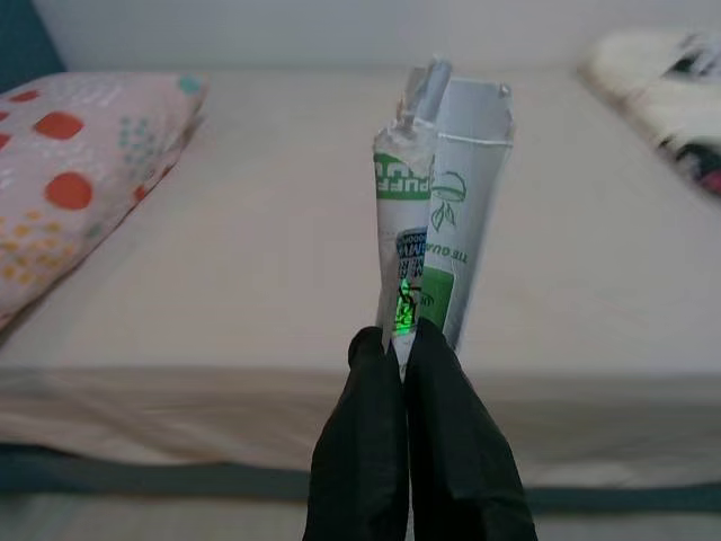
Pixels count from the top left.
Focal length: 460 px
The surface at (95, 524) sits 32.4 inches from the camera.
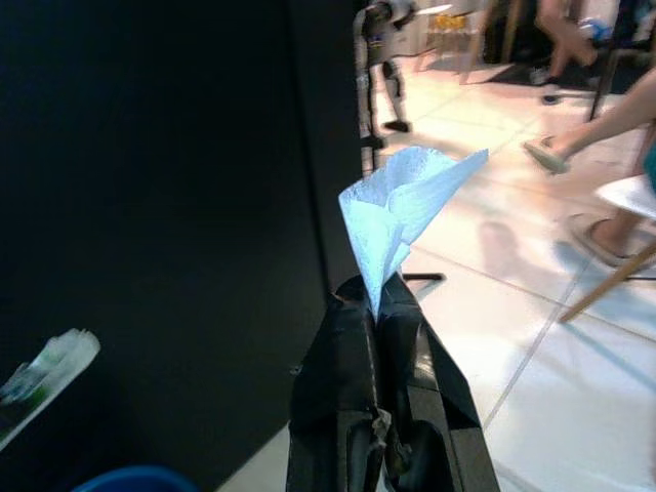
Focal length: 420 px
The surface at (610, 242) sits 45.6 inches from the camera.
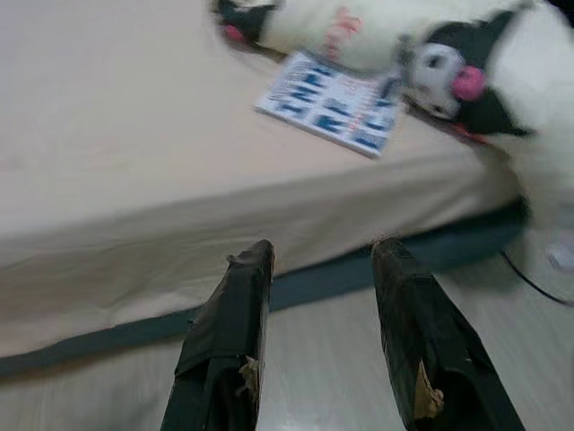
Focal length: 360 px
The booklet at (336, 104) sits 22.2 inches from the camera.
